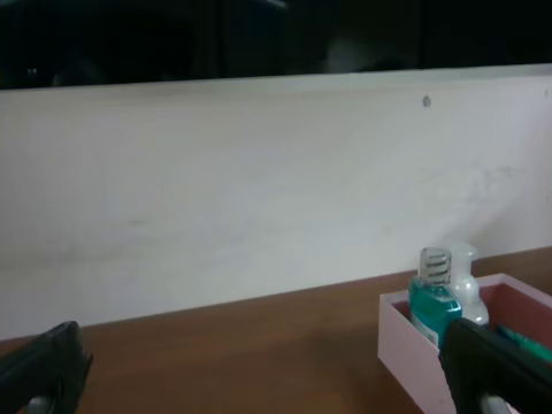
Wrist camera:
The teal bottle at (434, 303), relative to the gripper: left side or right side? Right
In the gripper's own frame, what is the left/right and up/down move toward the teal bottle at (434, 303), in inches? 6.8in to the right, 7.4in down
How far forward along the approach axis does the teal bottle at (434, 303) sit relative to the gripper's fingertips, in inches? Around 9.3in
